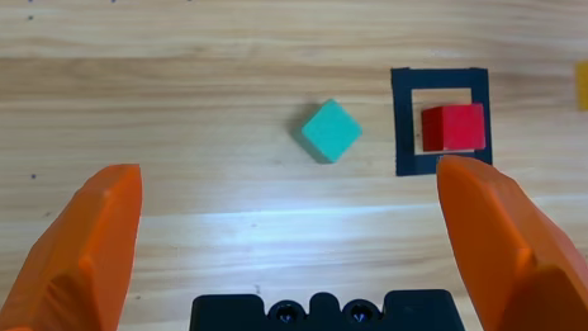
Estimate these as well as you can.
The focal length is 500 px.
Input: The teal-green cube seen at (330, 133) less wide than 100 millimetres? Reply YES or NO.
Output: YES
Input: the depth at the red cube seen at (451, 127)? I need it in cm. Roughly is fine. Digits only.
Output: 44
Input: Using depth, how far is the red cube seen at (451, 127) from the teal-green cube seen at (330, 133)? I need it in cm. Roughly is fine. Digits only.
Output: 11
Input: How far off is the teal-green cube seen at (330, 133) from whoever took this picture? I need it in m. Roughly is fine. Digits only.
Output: 0.42
